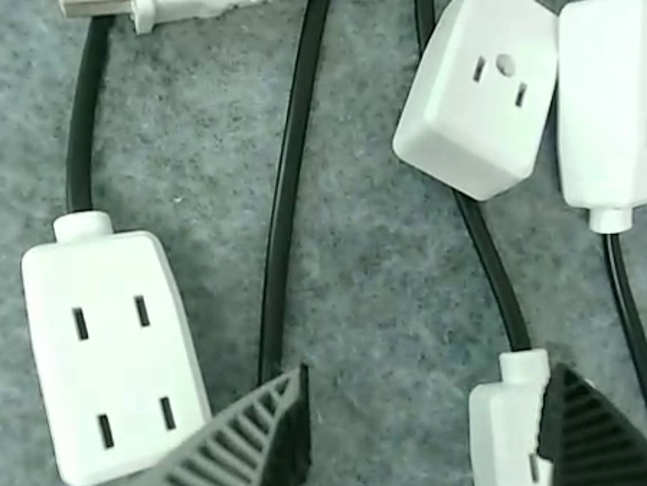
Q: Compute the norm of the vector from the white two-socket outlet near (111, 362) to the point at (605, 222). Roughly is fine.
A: Roughly 0.12 m
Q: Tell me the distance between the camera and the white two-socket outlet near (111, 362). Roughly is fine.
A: Roughly 0.13 m
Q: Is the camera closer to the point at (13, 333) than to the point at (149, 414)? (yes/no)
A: No
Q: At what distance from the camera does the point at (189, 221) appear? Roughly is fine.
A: Roughly 0.17 m
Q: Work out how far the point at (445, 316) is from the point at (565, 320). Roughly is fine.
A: Roughly 0.03 m
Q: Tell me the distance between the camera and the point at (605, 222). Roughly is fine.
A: Roughly 0.17 m
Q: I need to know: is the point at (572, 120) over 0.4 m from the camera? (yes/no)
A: No
